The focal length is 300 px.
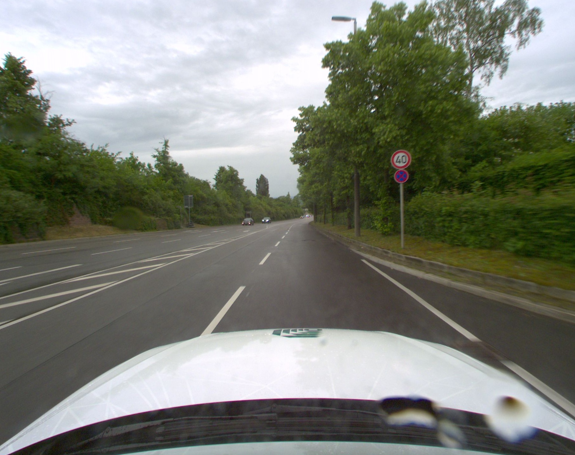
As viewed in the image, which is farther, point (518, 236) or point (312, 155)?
point (312, 155)

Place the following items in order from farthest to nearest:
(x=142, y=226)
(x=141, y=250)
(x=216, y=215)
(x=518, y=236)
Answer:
(x=216, y=215) > (x=142, y=226) > (x=141, y=250) > (x=518, y=236)

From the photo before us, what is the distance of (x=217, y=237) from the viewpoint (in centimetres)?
2351

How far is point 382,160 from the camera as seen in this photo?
11.8 metres

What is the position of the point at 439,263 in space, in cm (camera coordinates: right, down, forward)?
(358, 84, 716)

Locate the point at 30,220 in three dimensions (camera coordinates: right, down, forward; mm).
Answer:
(-15063, -449, 18206)

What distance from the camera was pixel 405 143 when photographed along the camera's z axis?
1145 centimetres

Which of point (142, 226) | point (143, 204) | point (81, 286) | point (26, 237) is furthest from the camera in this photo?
point (143, 204)

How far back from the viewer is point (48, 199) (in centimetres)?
2223

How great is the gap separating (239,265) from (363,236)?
7993mm

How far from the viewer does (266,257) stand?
37.2ft

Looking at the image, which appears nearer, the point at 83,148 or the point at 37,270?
the point at 37,270

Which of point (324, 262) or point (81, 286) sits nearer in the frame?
point (81, 286)

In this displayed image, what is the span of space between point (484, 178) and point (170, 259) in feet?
43.3

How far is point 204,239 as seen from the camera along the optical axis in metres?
20.9

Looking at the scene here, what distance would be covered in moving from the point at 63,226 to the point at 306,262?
21.9 m

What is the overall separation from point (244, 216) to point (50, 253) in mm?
54876

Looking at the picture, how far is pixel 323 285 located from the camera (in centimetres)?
656

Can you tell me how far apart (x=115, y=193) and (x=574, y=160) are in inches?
1316

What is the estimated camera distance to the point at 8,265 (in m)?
10.5

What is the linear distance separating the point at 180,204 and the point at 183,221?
307 cm

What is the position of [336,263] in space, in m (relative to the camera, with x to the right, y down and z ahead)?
(1.55, 1.09, 9.58)

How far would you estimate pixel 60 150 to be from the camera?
71.8ft
